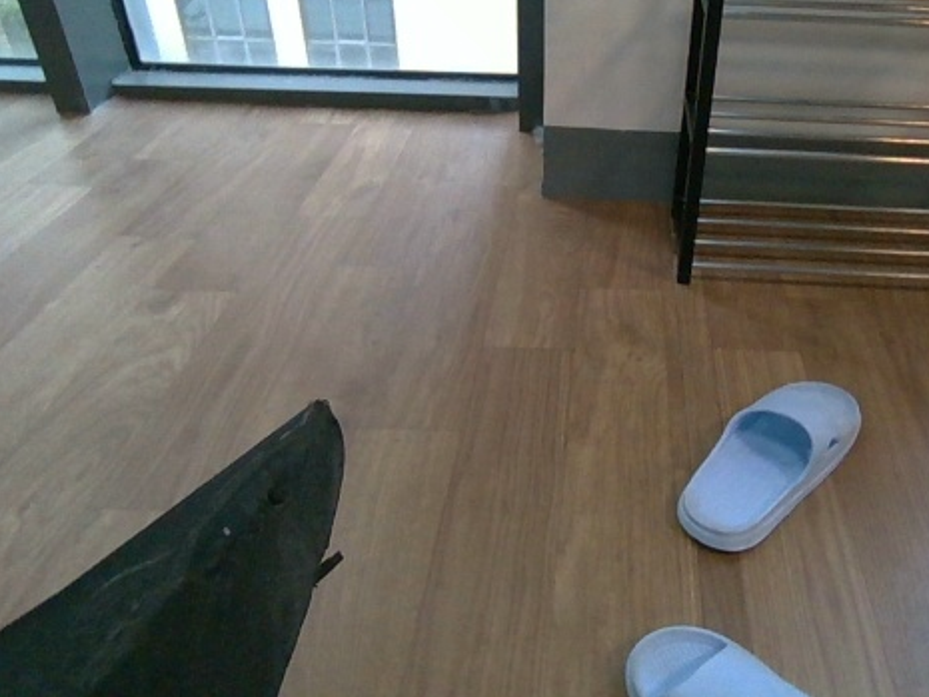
With x increasing rightward, is the step dx from the image centre to the pale blue moulded slide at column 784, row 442 positive?
Yes
Would the pale blue moulded slide be in the half of this photo touching the neighbouring image if the neighbour went on the right?
Yes
